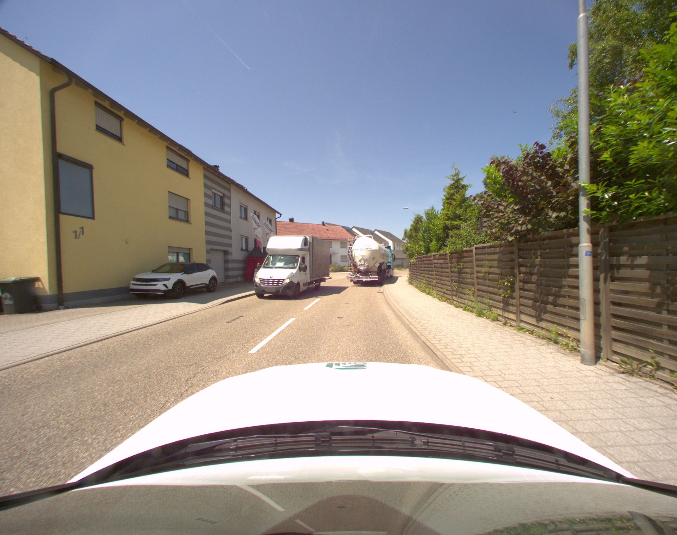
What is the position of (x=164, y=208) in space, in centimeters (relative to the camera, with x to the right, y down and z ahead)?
(-917, -291, 1297)

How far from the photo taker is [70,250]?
8.60m

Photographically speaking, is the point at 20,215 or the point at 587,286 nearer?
the point at 587,286

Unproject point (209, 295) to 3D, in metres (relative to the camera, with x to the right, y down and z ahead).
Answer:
(-6.30, 1.38, 11.91)

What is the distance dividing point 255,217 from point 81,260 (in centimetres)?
1285

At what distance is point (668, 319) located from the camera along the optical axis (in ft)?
8.76

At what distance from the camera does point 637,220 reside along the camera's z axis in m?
2.94

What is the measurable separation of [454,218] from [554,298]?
8.39 meters

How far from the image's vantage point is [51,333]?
5.46 m

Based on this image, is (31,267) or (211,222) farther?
(211,222)

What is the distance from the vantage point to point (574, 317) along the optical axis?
360 cm

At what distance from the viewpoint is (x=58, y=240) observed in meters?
8.21

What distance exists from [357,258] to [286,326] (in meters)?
12.7

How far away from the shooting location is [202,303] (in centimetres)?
976

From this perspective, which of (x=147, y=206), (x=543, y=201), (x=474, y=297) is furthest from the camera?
(x=147, y=206)

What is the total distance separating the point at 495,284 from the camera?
219 inches

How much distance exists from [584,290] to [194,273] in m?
13.2

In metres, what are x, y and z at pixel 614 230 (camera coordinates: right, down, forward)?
(3.48, -0.45, 3.25)

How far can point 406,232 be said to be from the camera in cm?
2035

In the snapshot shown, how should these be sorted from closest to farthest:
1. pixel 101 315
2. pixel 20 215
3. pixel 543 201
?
pixel 543 201 < pixel 101 315 < pixel 20 215

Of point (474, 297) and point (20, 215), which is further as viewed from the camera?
point (20, 215)

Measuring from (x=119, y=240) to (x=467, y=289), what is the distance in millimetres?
13342

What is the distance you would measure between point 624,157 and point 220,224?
19862 millimetres
